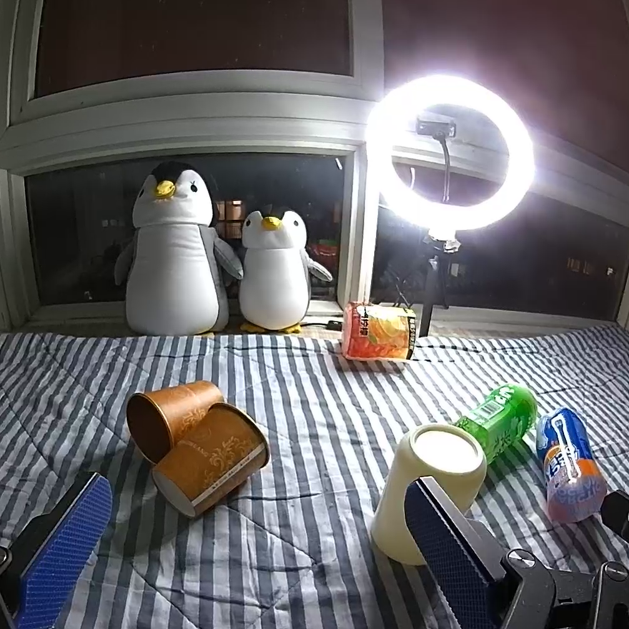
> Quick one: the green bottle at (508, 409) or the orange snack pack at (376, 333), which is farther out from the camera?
Probably the orange snack pack.
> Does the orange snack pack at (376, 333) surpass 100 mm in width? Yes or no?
No
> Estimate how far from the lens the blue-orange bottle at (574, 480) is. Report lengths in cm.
I'd say 25.2 cm.
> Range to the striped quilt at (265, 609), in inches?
Roughly 9.2 in from the viewpoint.
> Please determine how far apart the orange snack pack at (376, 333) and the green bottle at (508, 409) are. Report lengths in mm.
I get 215 mm.
